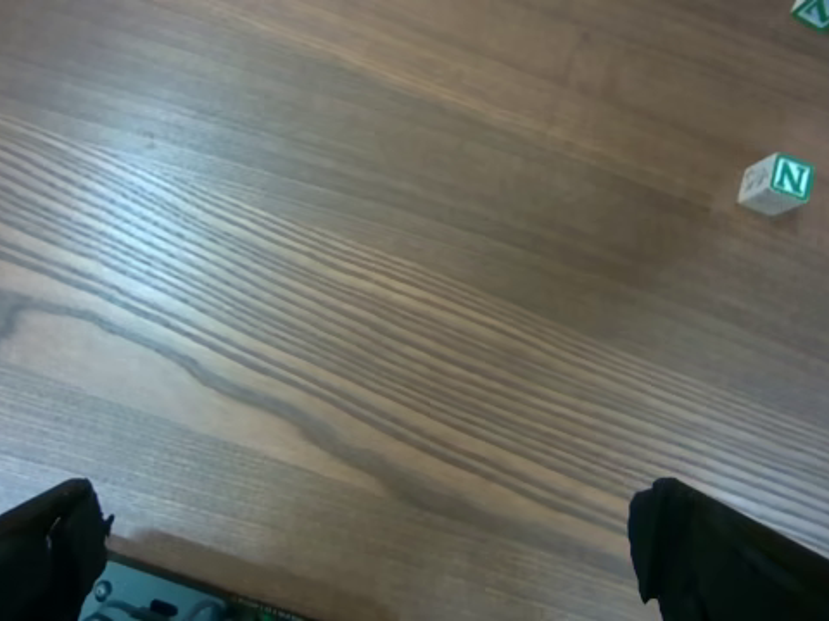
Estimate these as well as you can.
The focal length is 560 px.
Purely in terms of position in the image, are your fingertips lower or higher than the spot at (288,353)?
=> lower
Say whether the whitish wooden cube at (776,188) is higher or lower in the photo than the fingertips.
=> higher
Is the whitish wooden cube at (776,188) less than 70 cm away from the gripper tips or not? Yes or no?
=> yes
